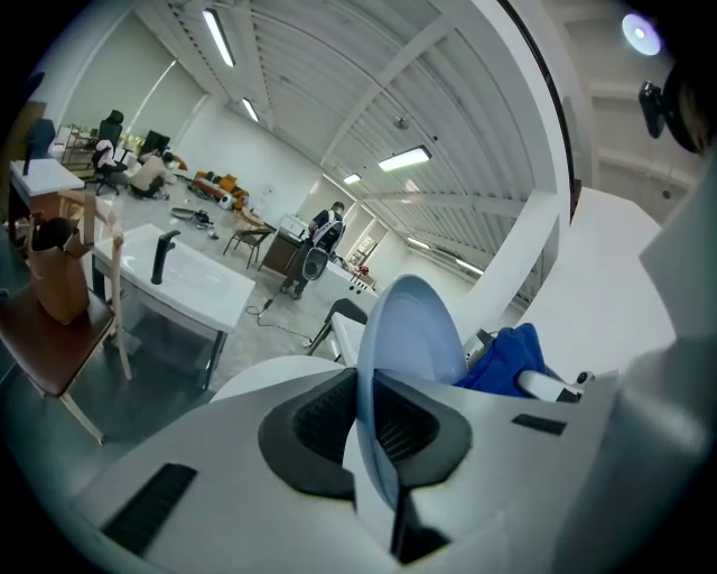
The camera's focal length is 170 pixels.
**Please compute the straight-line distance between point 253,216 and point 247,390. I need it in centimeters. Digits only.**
402.8

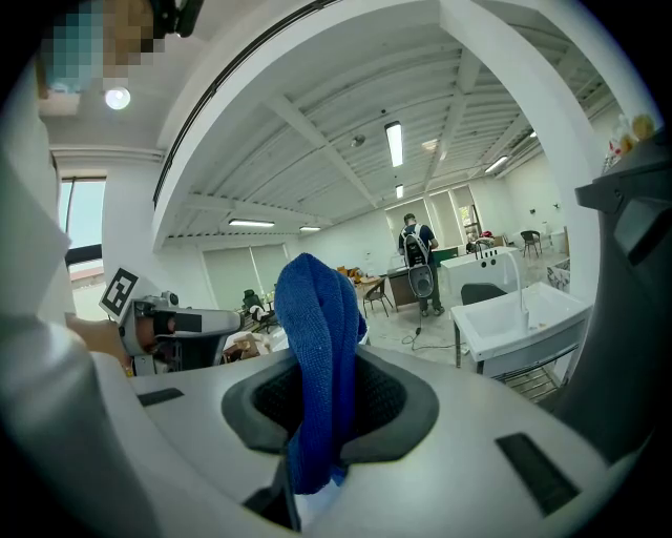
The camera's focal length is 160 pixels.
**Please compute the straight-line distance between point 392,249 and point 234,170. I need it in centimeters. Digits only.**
479.3

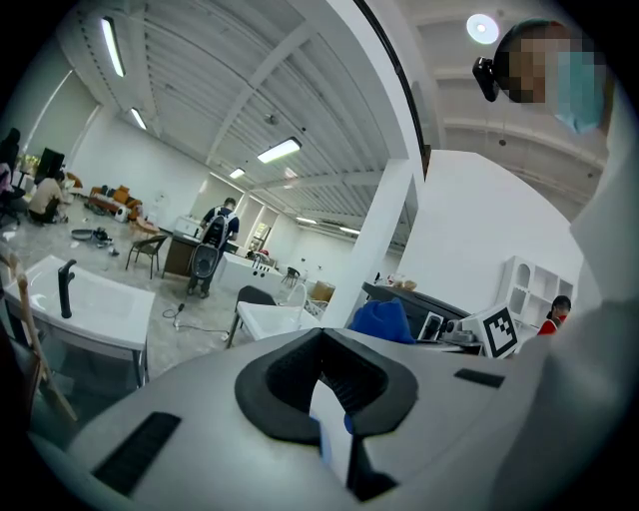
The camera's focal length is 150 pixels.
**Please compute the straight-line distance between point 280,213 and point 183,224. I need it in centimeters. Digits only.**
314.1

